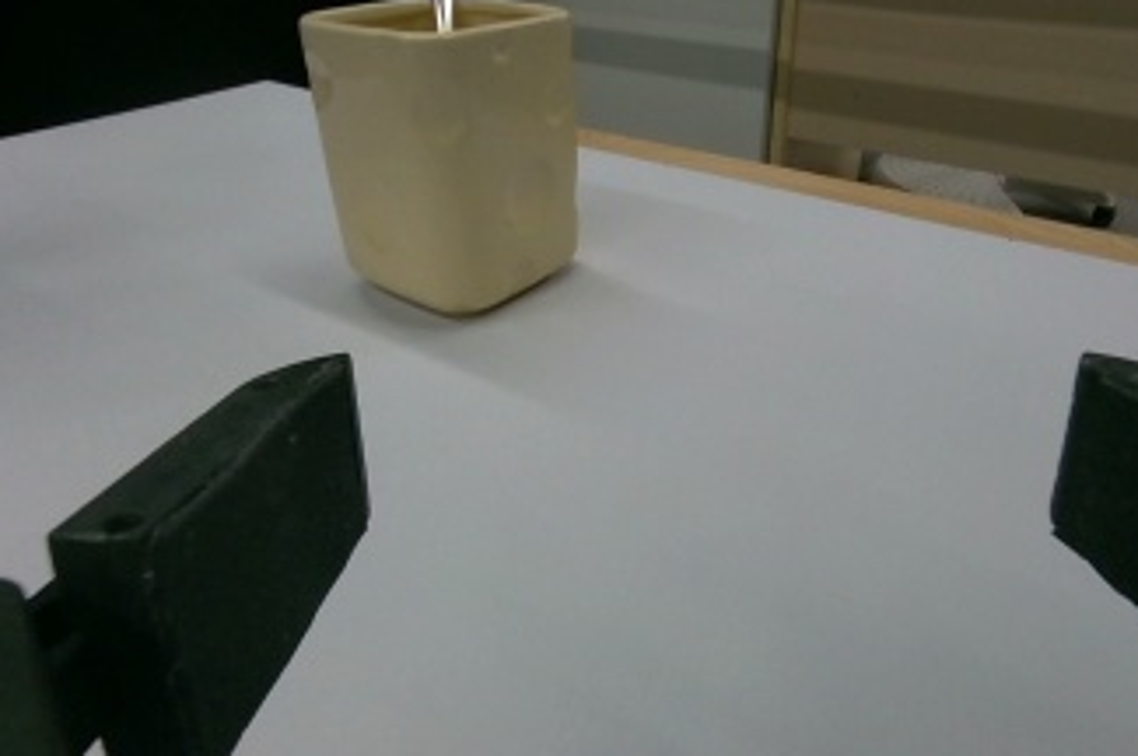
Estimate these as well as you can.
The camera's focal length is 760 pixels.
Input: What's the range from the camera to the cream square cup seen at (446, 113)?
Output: 10.2 inches.
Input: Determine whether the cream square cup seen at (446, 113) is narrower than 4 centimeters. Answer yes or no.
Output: No.
